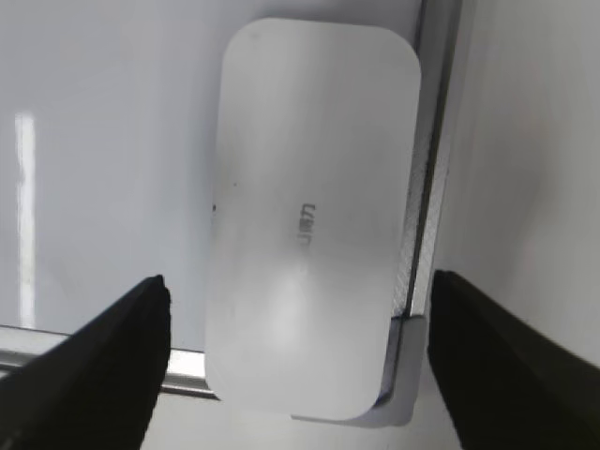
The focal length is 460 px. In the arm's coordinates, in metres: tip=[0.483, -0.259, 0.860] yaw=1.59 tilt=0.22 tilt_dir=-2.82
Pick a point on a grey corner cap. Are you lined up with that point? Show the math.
Grey corner cap: pixel (408, 375)
Spot straight below the gripper: (302, 259)
Error right in the image ≈ 0.040 m
Error up in the image ≈ -0.053 m
Image right, in the arm's axes = (cos(yaw), sin(yaw)) = (cos(1.59), sin(1.59)) = (-0.019, 1.000)
Image up, in the arm's axes = (-sin(yaw), cos(yaw)) = (-1.000, -0.019)
Move = error right · image right + error up · image up = 0.040 · (-0.019, 1.000) + (-0.053) · (-1.000, -0.019) = (0.052, 0.041) m
Target = tip + move = (0.483, -0.259) + (0.052, 0.041) = (0.535, -0.218) m
Distance to move = √(0.052² + 0.041²) = 0.066 m
Lined up (within 0.02 m)? 0.066 ≥ 0.02, so no
